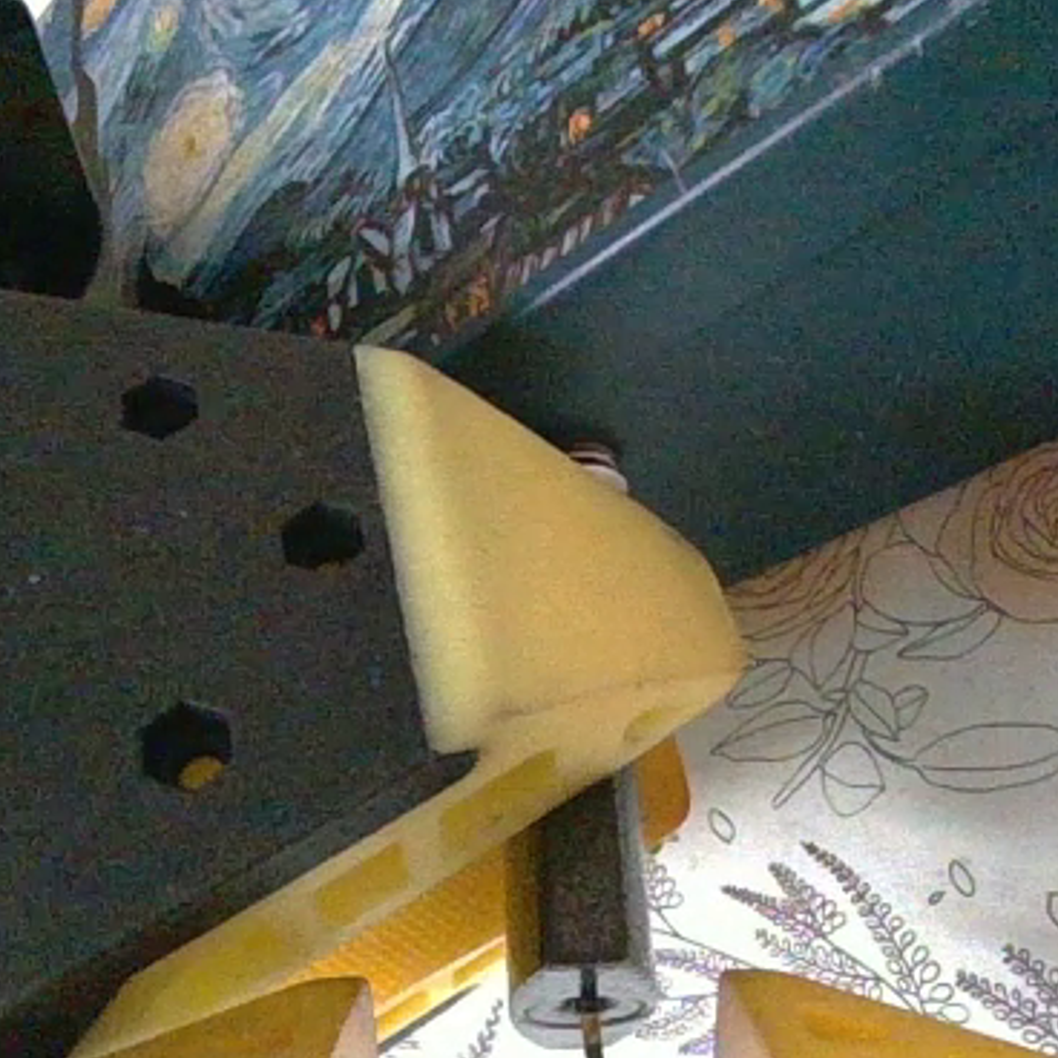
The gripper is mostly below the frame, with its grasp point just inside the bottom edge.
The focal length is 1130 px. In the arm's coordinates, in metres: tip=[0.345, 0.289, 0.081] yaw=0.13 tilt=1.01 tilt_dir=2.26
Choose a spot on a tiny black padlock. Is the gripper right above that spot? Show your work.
Tiny black padlock: pixel (579, 886)
Where the gripper would land: (545, 1030)
Offset right in the picture: about 0.006 m
Offset up in the picture: about 0.011 m
Picture right, in the arm's axes = (cos(yaw), sin(yaw)) = (cos(0.13), sin(0.13)) = (0.992, 0.130)
Picture up, in the arm's axes = (-sin(yaw), cos(yaw)) = (-0.130, 0.992)
Move = offset right * picture right + offset up * picture up = 0.006 * (0.992, 0.130) + 0.011 * (-0.130, 0.992) = (0.005, 0.012) m
Goal = tip + move = (0.345, 0.289) + (0.005, 0.012) = (0.350, 0.301) m
Distance to move = sqrt(0.005^2 + 0.012^2) = 0.013 m
Lined up (within 0.02 m)? 0.013 < 0.02, so yes
